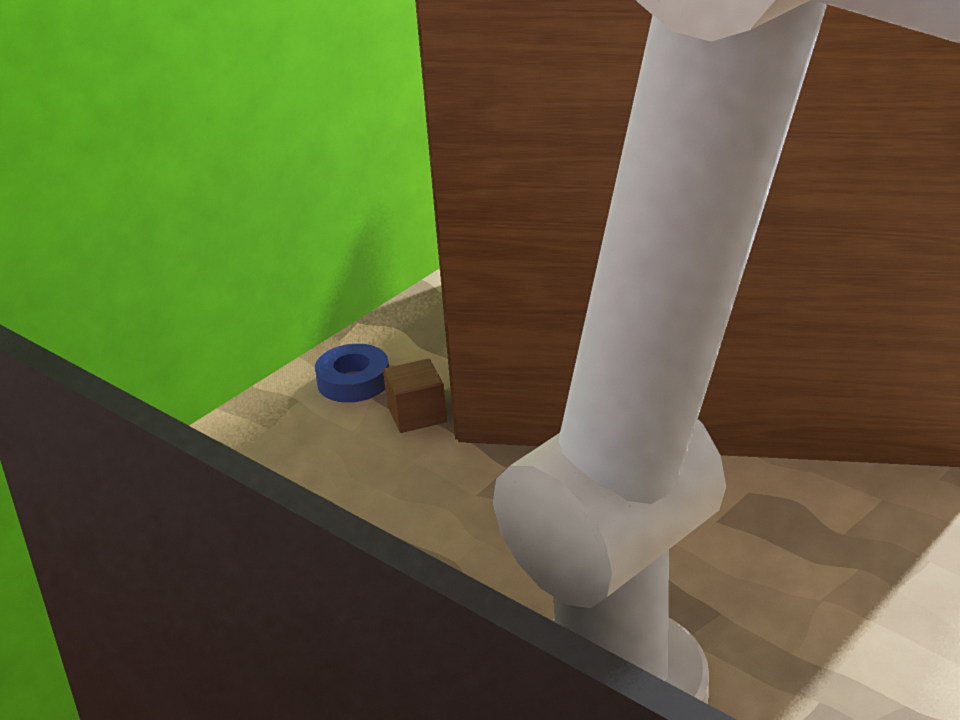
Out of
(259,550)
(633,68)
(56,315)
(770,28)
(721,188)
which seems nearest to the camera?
(770,28)

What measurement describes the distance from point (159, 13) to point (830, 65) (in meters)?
0.710

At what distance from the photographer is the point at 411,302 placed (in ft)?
4.635

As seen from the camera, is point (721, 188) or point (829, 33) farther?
point (829, 33)

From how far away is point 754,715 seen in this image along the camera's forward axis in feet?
3.138

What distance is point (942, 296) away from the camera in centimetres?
107.3

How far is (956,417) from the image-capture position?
1129 mm

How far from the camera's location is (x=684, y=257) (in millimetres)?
701

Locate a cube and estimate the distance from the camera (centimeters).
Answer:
(415, 395), 122.1 centimeters

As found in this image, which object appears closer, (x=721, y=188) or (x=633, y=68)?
(x=721, y=188)

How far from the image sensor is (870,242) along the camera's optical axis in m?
1.058

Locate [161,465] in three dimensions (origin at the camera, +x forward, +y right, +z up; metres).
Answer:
(0.957, -0.207, -0.068)

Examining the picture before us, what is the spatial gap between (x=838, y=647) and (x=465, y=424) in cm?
35.9

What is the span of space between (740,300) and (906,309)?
4.74 inches

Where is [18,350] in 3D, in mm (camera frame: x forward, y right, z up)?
(1039, -325, 7)

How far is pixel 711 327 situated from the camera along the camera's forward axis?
742 mm

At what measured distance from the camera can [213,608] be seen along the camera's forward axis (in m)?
1.006

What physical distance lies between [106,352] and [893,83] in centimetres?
86.0
